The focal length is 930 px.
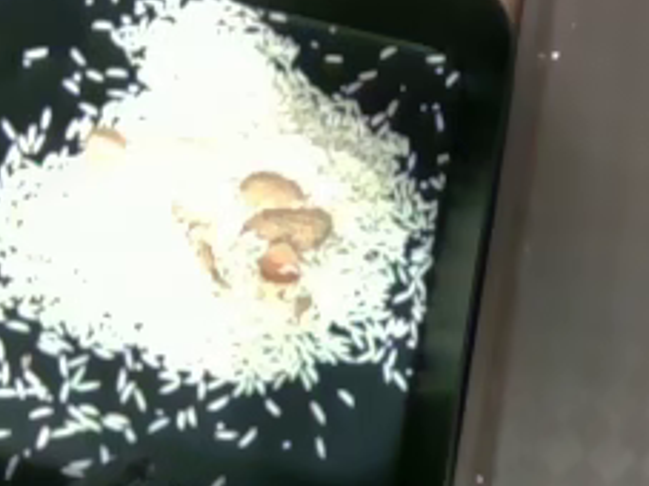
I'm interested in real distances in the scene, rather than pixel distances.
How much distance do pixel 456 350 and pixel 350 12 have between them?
121mm

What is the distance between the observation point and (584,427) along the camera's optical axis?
295 millimetres

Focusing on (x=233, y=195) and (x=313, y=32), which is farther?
(x=313, y=32)

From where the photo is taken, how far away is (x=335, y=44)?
32.5 cm

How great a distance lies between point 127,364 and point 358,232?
8.0 cm

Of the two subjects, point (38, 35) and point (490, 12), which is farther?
point (38, 35)

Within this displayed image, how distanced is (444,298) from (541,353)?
37mm

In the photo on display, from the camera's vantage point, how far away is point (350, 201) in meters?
0.308

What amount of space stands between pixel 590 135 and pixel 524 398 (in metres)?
0.096

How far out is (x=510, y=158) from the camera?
317mm

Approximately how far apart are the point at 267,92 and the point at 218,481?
0.124 m

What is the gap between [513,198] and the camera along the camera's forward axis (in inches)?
12.34

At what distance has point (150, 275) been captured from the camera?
299mm

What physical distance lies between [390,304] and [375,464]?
0.049 meters

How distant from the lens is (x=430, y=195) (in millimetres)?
313

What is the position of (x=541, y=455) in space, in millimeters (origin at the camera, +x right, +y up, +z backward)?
(69, -67, -292)

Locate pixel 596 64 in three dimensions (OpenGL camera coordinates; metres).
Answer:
(0.100, 0.066, -0.328)

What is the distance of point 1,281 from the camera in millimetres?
299

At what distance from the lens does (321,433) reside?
29.3cm

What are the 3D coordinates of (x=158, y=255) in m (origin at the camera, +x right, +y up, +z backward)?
(-0.049, -0.003, -0.301)

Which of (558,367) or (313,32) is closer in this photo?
(558,367)
